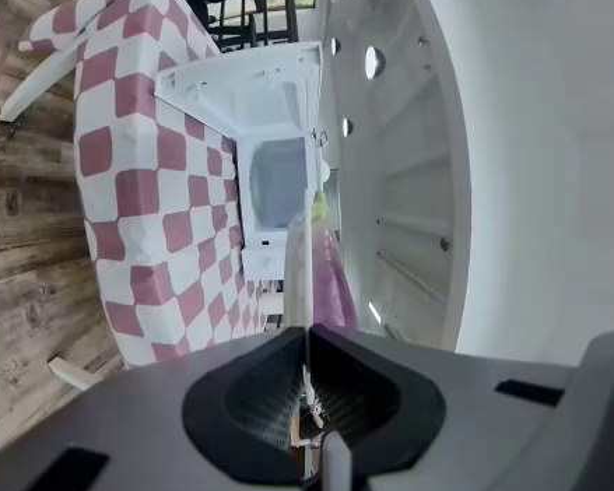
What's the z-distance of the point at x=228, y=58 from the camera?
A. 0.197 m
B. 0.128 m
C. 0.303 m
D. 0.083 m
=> A.
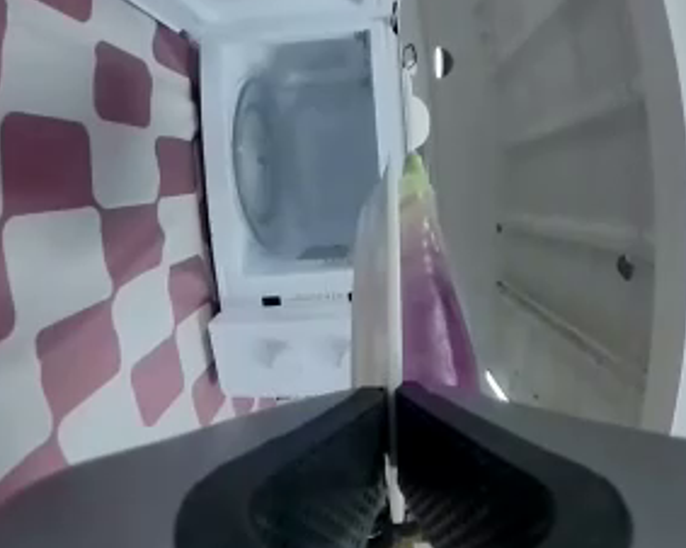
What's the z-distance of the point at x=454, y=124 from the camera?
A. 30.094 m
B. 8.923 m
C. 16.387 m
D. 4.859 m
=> D.
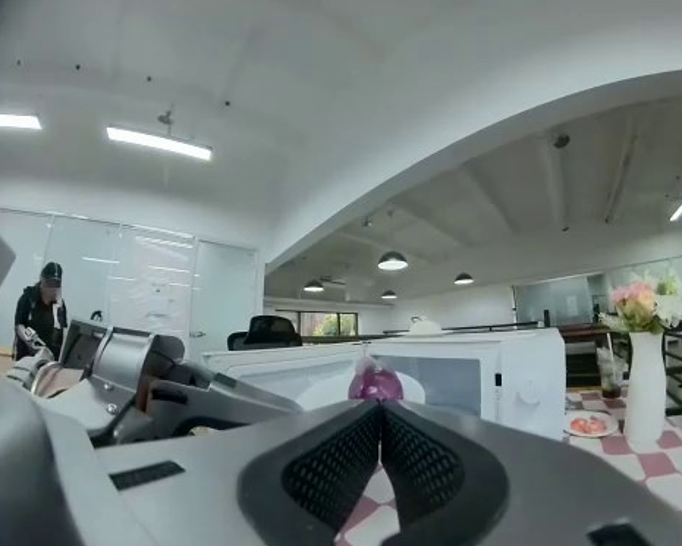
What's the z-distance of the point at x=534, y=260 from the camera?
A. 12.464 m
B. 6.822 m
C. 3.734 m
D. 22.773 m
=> C.
